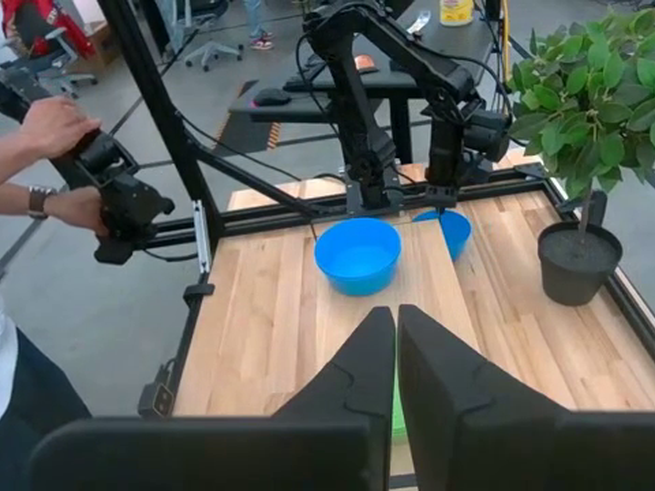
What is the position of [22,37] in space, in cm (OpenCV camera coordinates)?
(-282.1, -193.2, 426.6)

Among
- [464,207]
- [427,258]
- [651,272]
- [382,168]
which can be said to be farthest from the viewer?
[651,272]

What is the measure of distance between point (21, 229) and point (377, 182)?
9.270 feet

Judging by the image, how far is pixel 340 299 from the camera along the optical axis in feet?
1.993

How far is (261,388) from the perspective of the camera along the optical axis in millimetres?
698

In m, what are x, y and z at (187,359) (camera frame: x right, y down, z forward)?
(-0.238, 0.195, 0.770)

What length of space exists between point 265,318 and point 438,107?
46.8cm

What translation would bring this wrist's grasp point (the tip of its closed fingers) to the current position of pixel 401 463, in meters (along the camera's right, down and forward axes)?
(0.069, 0.230, 0.392)

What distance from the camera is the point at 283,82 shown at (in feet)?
4.682

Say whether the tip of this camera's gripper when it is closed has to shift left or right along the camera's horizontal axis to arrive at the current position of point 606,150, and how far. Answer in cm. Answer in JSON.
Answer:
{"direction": "right", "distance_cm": 28.2}

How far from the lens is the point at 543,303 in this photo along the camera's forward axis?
0.712 m

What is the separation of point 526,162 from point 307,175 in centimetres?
182.3

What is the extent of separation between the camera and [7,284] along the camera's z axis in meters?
2.457

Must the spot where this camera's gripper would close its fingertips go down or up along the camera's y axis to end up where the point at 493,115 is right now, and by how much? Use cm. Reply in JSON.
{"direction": "up", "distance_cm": 22.6}

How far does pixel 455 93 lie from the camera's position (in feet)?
2.204

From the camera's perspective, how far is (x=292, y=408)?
5.9 centimetres

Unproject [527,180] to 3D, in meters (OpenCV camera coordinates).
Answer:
(0.437, -0.141, 0.943)

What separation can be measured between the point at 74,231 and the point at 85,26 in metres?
2.914

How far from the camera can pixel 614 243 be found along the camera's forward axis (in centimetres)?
65.5

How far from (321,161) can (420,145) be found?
2.093 ft

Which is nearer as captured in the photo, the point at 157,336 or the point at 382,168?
the point at 382,168

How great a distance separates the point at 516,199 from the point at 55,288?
7.600 ft

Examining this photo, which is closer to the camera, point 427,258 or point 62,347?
point 427,258

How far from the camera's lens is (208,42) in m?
4.501

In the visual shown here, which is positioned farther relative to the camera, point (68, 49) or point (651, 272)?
point (68, 49)

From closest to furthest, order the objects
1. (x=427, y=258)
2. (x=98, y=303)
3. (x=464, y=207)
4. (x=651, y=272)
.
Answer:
(x=427, y=258) < (x=464, y=207) < (x=651, y=272) < (x=98, y=303)

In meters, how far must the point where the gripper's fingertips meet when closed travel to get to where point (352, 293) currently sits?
0.493
